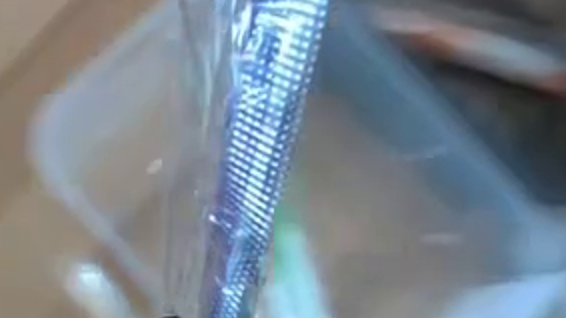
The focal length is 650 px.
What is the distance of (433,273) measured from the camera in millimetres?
365

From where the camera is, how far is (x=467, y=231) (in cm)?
37.6

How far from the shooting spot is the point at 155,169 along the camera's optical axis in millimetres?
328

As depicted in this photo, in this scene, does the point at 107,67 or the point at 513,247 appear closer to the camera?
the point at 107,67

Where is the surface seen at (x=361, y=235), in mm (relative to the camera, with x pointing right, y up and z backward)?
(40, -41, -357)

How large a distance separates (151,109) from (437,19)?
6.71 inches

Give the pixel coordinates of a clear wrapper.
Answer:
(277, 51)

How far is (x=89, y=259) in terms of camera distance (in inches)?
12.06

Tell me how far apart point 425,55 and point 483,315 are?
0.145 metres

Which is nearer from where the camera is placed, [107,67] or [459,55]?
[107,67]

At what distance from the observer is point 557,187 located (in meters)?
0.394

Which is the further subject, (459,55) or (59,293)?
(459,55)

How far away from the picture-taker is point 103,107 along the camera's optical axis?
0.327m

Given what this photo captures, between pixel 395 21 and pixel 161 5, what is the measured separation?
0.130 metres

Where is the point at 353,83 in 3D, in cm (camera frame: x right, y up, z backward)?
(3.5, 4.0, -37.2)

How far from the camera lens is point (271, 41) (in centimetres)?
8.9

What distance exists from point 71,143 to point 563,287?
0.276 meters

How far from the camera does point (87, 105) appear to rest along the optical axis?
0.324 m
